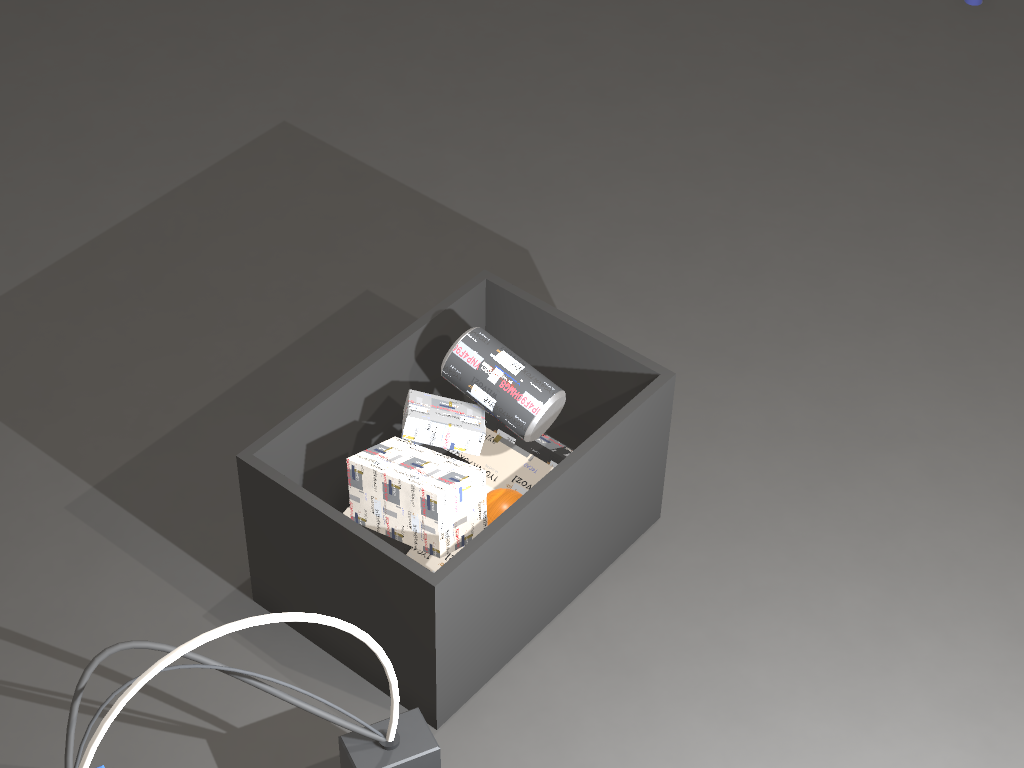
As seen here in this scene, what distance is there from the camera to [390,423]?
6.504ft

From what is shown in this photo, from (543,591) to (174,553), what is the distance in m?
0.417

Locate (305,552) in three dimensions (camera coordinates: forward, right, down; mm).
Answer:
(1810, -205, 167)

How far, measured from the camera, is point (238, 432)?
2.132 metres

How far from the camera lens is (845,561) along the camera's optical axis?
6.577 ft

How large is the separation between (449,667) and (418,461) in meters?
0.204

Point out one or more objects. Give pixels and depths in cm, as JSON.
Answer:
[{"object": "can", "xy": [503, 384], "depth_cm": 187.7}]

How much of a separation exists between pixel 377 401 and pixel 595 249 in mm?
554

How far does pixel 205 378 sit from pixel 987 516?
92.9 centimetres

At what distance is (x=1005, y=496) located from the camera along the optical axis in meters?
2.082

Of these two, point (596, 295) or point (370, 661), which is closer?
point (370, 661)

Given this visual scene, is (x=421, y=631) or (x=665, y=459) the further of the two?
(x=665, y=459)

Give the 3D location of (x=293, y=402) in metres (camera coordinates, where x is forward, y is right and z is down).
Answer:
(2.171, -0.260, 0.022)

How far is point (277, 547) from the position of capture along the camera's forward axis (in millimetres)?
1844

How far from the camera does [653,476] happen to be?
1.976m

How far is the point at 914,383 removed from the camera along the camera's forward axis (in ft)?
7.273

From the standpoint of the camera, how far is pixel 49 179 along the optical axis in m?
2.480

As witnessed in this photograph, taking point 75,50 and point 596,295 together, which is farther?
point 75,50
